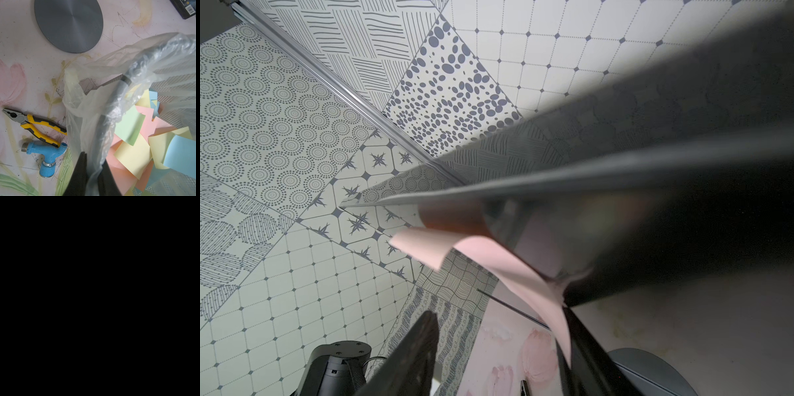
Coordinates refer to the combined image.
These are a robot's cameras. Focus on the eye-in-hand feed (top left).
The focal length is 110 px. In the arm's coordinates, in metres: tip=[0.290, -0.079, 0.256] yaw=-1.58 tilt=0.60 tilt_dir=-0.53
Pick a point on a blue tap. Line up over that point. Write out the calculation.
Blue tap: at (45, 153)
Where the gripper would land: (67, 119)
Error right in the picture: about -0.051 m
Error up in the picture: about -0.080 m
Picture right, in the arm's axes = (cos(yaw), sin(yaw)) = (cos(-1.58), sin(-1.58)) = (-0.009, -1.000)
Picture up, in the arm's axes = (-sin(yaw), cos(yaw)) = (1.000, -0.009)
Move = error right * picture right + error up * picture up = -0.051 * (-0.009, -1.000) + (-0.080) * (1.000, -0.009) = (-0.080, 0.052) m
New position = tip + move = (0.290, -0.079) + (-0.080, 0.052) = (0.210, -0.027) m
Length of the move = sqrt((-0.080)^2 + 0.052^2) = 0.095 m
Already lined up (within 0.02 m)? 0.095 >= 0.02, so no
